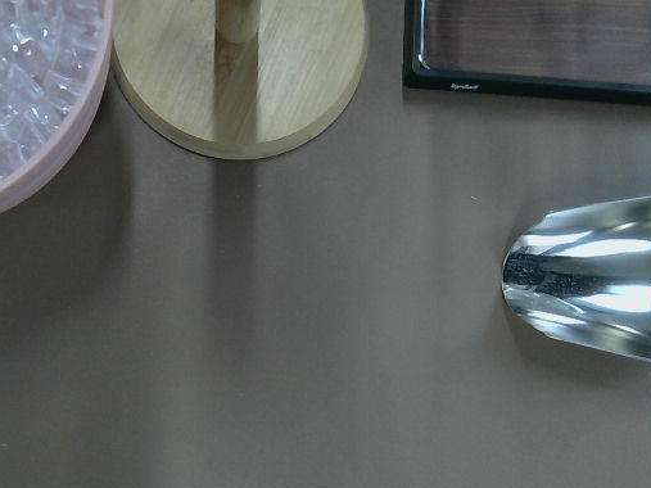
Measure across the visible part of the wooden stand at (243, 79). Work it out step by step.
Actual size ~ 13.7 cm
Opposite edges: (118, 79), (358, 79)
Size in the image = 358 - 118 = 240 px
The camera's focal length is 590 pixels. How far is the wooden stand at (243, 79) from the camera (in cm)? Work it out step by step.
Depth = focal length * actual size / size in the image = 590 * 13.7 / 240 = 33.7 cm
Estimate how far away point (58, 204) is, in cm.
33.4
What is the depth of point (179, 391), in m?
0.330
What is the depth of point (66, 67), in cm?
27.4
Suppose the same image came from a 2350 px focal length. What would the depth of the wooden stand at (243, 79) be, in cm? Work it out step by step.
Depth = focal length * actual size / size in the image = 2350 * 13.7 / 240 = 134.1 cm
